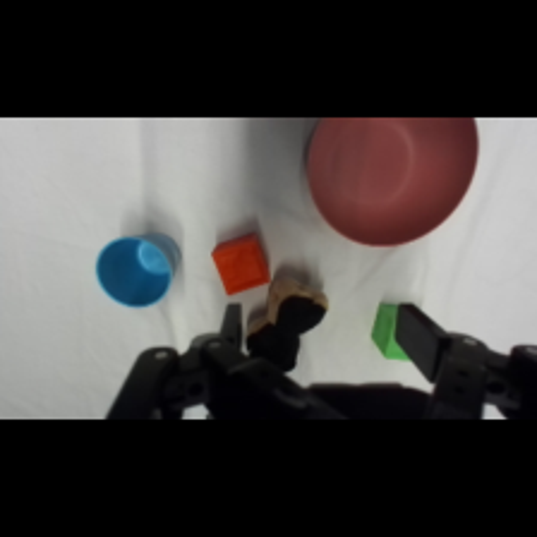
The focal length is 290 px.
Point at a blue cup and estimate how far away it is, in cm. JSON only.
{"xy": [135, 269], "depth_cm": 37.0}
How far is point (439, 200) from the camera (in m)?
0.339
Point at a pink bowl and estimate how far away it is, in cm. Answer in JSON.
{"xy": [391, 178], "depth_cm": 36.0}
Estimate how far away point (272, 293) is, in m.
0.378
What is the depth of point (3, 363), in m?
0.429
